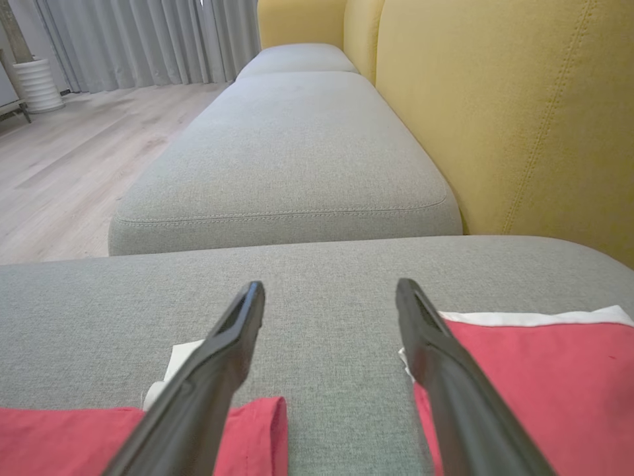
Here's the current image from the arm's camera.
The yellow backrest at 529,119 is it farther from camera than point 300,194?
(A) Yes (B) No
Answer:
(B)
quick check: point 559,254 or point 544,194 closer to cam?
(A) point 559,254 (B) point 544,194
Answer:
(A)
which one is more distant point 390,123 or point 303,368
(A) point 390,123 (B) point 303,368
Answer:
(A)
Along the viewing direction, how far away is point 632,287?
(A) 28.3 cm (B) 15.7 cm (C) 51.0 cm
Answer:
(A)
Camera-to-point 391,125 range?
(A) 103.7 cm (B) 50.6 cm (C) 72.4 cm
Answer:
(C)
